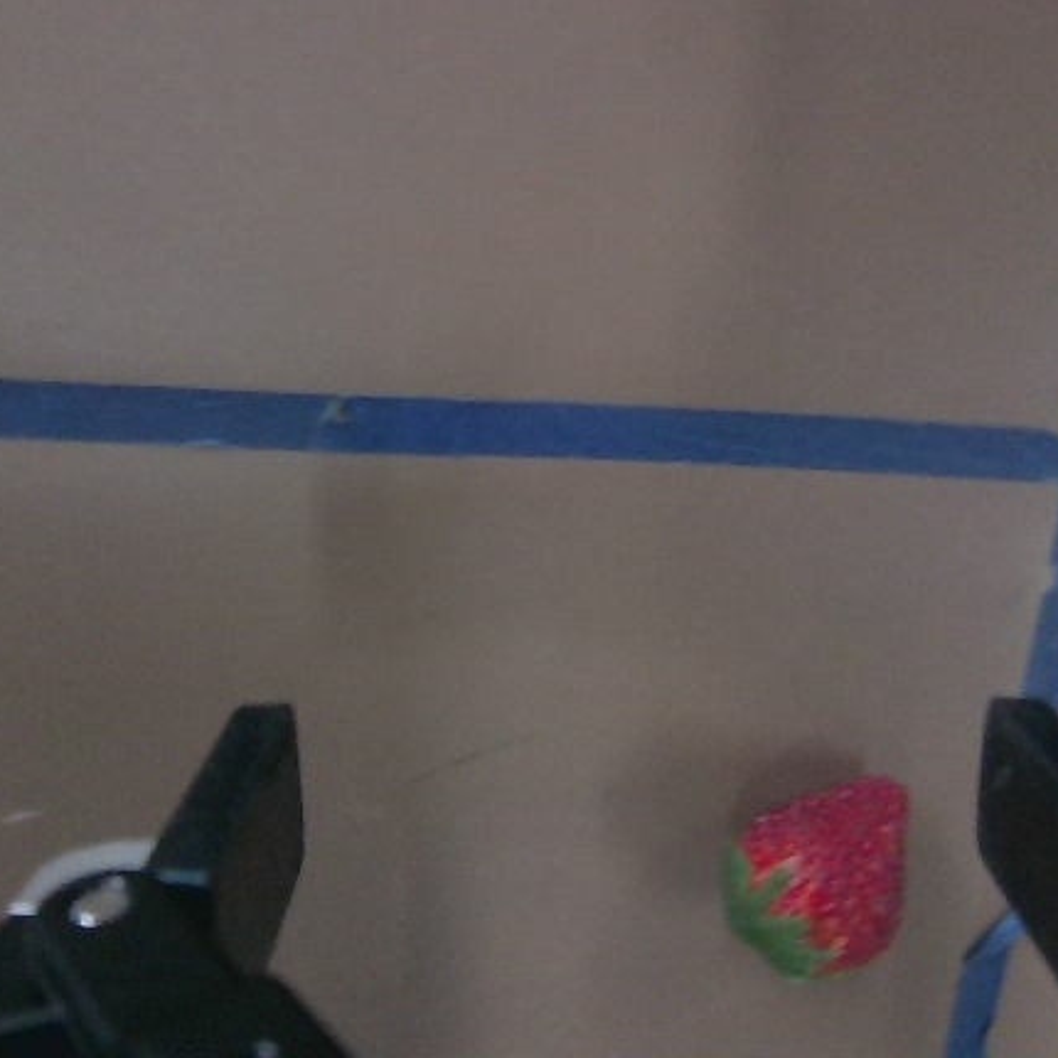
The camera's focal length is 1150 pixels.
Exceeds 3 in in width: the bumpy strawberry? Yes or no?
No
